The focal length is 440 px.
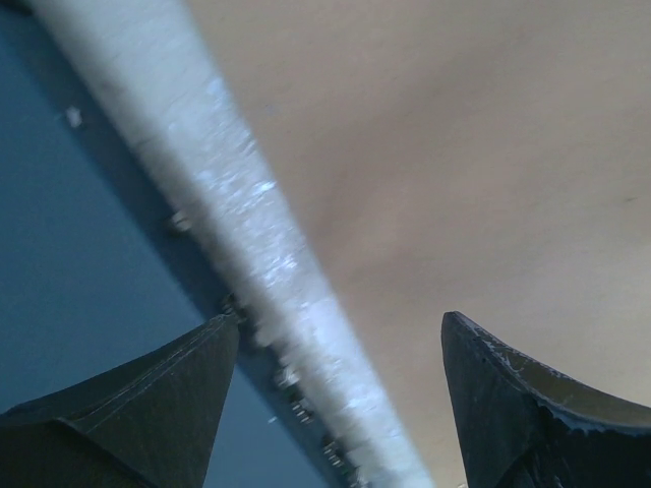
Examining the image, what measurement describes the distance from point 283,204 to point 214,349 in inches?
4.37

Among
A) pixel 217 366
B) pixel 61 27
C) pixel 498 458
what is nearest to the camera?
pixel 498 458

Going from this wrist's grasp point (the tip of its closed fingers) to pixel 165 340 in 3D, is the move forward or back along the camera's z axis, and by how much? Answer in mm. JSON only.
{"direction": "forward", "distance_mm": 50}

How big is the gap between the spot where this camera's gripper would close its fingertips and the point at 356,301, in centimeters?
8.3

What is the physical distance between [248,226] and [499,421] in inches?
6.55

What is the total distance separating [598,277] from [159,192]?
8.93 inches

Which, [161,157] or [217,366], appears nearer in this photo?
[217,366]

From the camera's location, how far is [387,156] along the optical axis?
0.21 meters

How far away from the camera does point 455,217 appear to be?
0.21 m

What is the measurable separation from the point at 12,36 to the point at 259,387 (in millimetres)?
179

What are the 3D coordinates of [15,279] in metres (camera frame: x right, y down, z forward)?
(-0.135, 0.015, 0.201)

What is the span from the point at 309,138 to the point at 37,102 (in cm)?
11.3

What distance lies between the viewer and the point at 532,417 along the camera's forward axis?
0.236 feet

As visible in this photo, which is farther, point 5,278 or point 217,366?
point 5,278

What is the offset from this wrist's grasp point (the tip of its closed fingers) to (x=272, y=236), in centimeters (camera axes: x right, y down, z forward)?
(-3.2, -3.0, 8.1)

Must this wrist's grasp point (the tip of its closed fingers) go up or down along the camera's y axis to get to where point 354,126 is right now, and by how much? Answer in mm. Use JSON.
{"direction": "up", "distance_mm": 84}

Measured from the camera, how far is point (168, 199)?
0.23 meters

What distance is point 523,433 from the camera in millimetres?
76

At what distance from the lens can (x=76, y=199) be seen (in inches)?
7.48

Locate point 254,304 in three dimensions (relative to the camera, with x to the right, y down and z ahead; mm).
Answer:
(-37, 32, 237)

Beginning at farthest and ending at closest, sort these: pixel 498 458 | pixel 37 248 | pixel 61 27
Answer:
1. pixel 61 27
2. pixel 37 248
3. pixel 498 458

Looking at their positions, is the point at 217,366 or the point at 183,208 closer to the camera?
the point at 217,366

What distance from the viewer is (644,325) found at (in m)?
0.21

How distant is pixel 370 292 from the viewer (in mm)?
228

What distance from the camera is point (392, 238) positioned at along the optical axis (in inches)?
8.69

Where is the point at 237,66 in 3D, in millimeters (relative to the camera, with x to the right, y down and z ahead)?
(-42, -85, 215)

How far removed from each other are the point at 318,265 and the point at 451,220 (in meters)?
0.07
